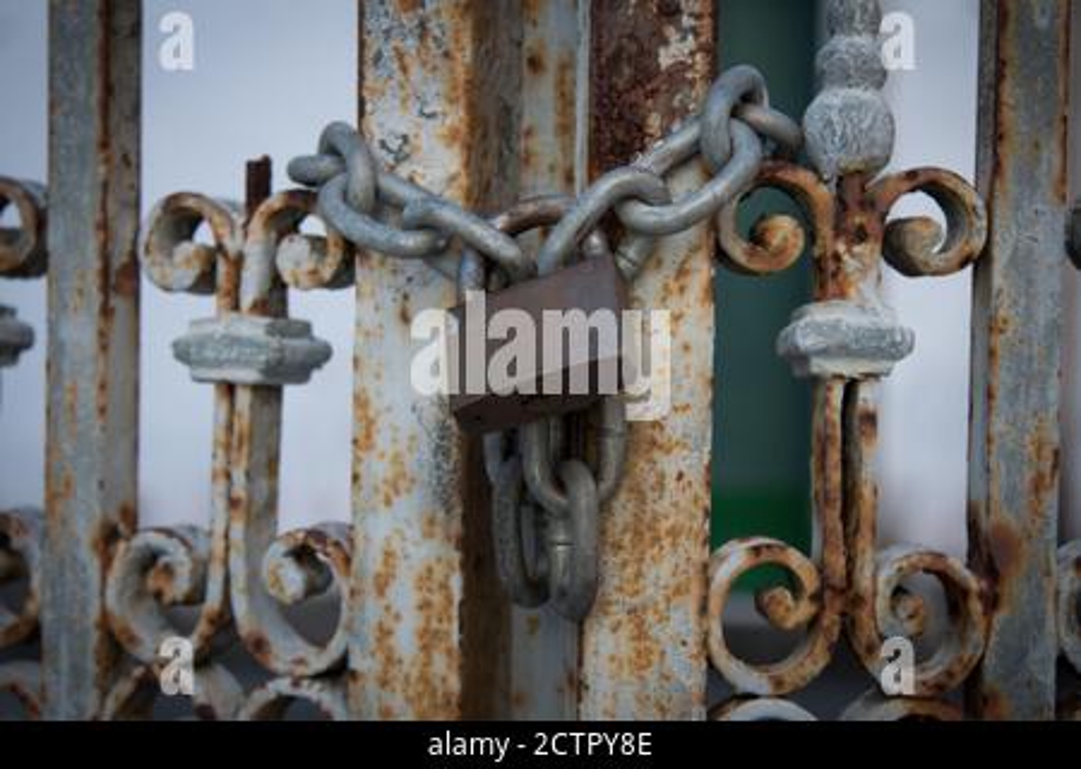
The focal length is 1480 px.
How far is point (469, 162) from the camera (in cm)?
52.7
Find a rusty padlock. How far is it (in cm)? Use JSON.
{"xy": [551, 352], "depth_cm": 47.3}
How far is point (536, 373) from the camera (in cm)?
47.2
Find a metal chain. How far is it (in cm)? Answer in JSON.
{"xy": [496, 260], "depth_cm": 49.0}
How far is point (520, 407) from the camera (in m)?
0.48
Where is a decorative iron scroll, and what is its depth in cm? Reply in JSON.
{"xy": [241, 469], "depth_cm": 55.1}
